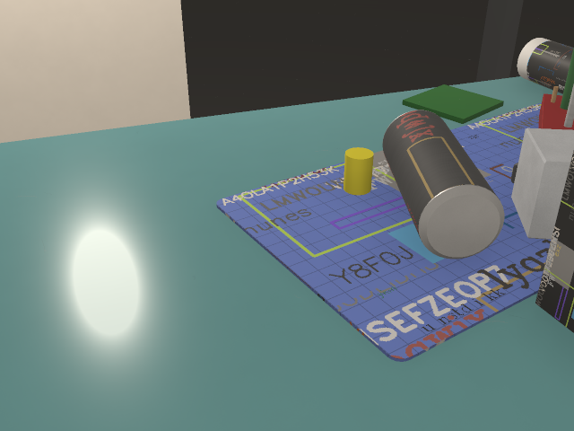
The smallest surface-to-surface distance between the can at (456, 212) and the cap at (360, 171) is 12 millimetres.
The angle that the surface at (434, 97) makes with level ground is 0°.
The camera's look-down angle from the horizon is 30°.
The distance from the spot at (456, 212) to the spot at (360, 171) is 103 millimetres.
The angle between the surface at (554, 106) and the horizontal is 1°.
